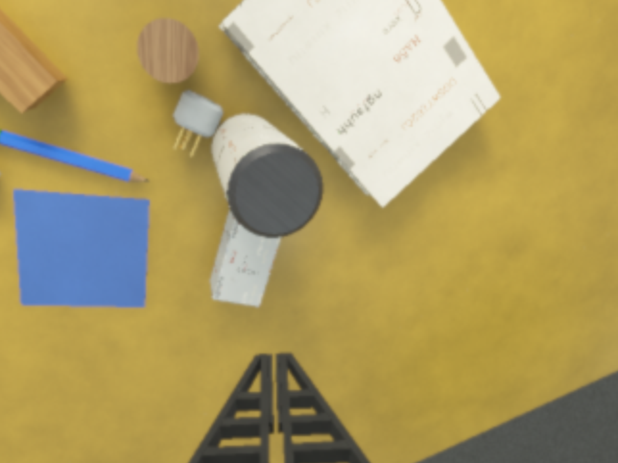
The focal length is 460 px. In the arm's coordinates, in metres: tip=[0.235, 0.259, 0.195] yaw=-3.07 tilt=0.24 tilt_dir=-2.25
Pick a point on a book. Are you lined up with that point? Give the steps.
Book: pixel (363, 47)
Where the gripper would land: (210, 152)
Error right in the picture ≈ 0.111 m
Error up in the picture ≈ 0.074 m
Picture right, in the arm's axes = (cos(yaw), sin(yaw)) = (cos(-3.07), sin(-3.07)) = (-0.997, -0.072)
Picture up, in the arm's axes = (-sin(yaw), cos(yaw)) = (0.072, -0.997)
Move = error right × picture right + error up × picture up = 0.111 × (-0.997, -0.072) + 0.074 × (0.072, -0.997) = (-0.105, -0.082) m
Target = tip + move = (0.235, 0.259) + (-0.105, -0.082) = (0.130, 0.177) m
Length of the move = √((-0.105)² + (-0.082)²) = 0.133 m
Lined up (within 0.02 m)? 0.133 ≥ 0.02, so no
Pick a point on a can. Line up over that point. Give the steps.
Can: pixel (265, 177)
Where the gripper would land: (210, 152)
Error right in the picture ≈ 0.022 m
Error up in the picture ≈ 0.011 m, ignoring height (the point only appears below the landing spot because of the viewpoint)
Picture right, in the arm's axes = (cos(yaw), sin(yaw)) = (cos(-3.07), sin(-3.07)) = (-0.997, -0.072)
Picture up, in the arm's axes = (-sin(yaw), cos(yaw)) = (0.072, -0.997)
Move = error right × picture right + error up × picture up = 0.022 × (-0.997, -0.072) + 0.011 × (0.072, -0.997) = (-0.021, -0.013) m
Target = tip + move = (0.235, 0.259) + (-0.021, -0.013) = (0.214, 0.246) m
Length of the move = √((-0.021)² + (-0.013)²) = 0.025 m
Already lined up (within 0.02 m)? 0.025 ≥ 0.02, so no
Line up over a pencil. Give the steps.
Pencil: pixel (58, 154)
Where the gripper would land: (210, 152)
Error right in the picture ≈ -0.108 m
Error up in the picture ≈ 0.007 m
Picture right, in the arm's axes = (cos(yaw), sin(yaw)) = (cos(-3.07), sin(-3.07)) = (-0.997, -0.072)
Picture up, in the arm's axes = (-sin(yaw), cos(yaw)) = (0.072, -0.997)
Move = error right × picture right + error up × picture up = -0.108 × (-0.997, -0.072) + 0.007 × (0.072, -0.997) = (0.108, 0.001) m
Target = tip + move = (0.235, 0.259) + (0.108, 0.001) = (0.343, 0.260) m
Length of the move = √(0.108² + 0.001²) = 0.108 m
Already lined up (within 0.02 m)? 0.108 ≥ 0.02, so no
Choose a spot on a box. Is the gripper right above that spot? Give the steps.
Box: pixel (242, 264)
Where the gripper would land: (210, 152)
Error right in the picture ≈ 0.017 m
Error up in the picture ≈ -0.082 m
Picture right, in the arm's axes = (cos(yaw), sin(yaw)) = (cos(-3.07), sin(-3.07)) = (-0.997, -0.072)
Picture up, in the arm's axes = (-sin(yaw), cos(yaw)) = (0.072, -0.997)
Move = error right × picture right + error up × picture up = 0.017 × (-0.997, -0.072) + (-0.082) × (0.072, -0.997) = (-0.023, 0.081) m
Target = tip + move = (0.235, 0.259) + (-0.023, 0.081) = (0.212, 0.340) m
Length of the move = √((-0.023)² + 0.081²) = 0.084 m
Lined up (within 0.02 m)? 0.084 ≥ 0.02, so no
